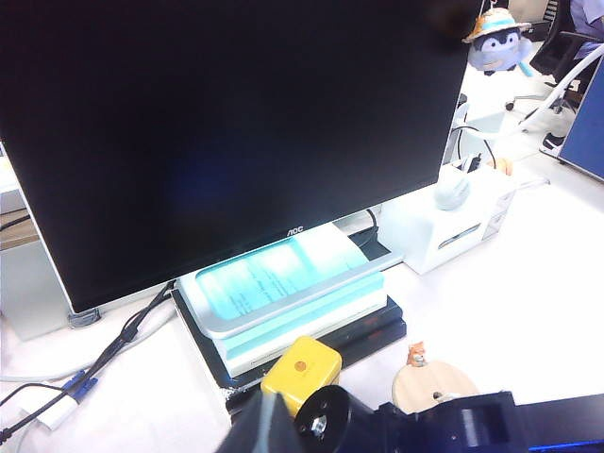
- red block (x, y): Not found.
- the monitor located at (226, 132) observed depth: 42.6 cm.
